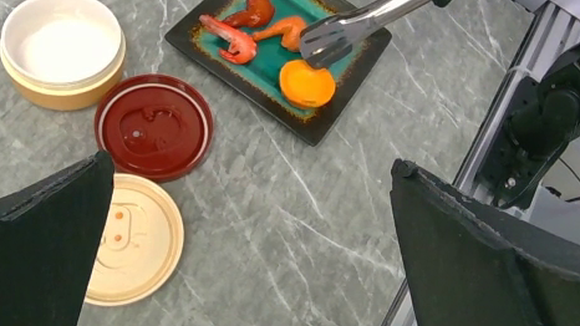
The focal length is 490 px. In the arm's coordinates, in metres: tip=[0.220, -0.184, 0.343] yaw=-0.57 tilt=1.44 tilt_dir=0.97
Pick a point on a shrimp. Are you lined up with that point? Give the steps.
Shrimp: pixel (237, 39)
Going straight down, the gripper lands at: (175, 322)
Error right in the image ≈ 0.035 m
Error up in the image ≈ 0.301 m
Image right, in the arm's axes = (cos(yaw), sin(yaw)) = (cos(-0.57), sin(-0.57)) = (0.842, -0.540)
Image up, in the arm's axes = (-sin(yaw), cos(yaw)) = (0.540, 0.842)
Move = error right × image right + error up × image up = 0.035 × (0.842, -0.540) + 0.301 × (0.540, 0.842) = (0.192, 0.235) m
Goal = tip + move = (0.220, -0.184) + (0.192, 0.235) = (0.412, 0.051) m
Length of the move = √(0.192² + 0.235²) = 0.303 m
Lined up (within 0.02 m)? 0.303 ≥ 0.02, so no
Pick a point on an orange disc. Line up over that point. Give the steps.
Orange disc: pixel (306, 82)
Going straight down, the gripper lands at: (175, 322)
Error right in the image ≈ 0.113 m
Error up in the image ≈ 0.243 m
Image right, in the arm's axes = (cos(yaw), sin(yaw)) = (cos(-0.57), sin(-0.57)) = (0.842, -0.540)
Image up, in the arm's axes = (-sin(yaw), cos(yaw)) = (0.540, 0.842)
Move = error right × image right + error up × image up = 0.113 × (0.842, -0.540) + 0.243 × (0.540, 0.842) = (0.226, 0.144) m
Goal = tip + move = (0.220, -0.184) + (0.226, 0.144) = (0.446, -0.040) m
Length of the move = √(0.226² + 0.144²) = 0.268 m
Lined up before the move (within 0.02 m)? 0.268 ≥ 0.02, so no
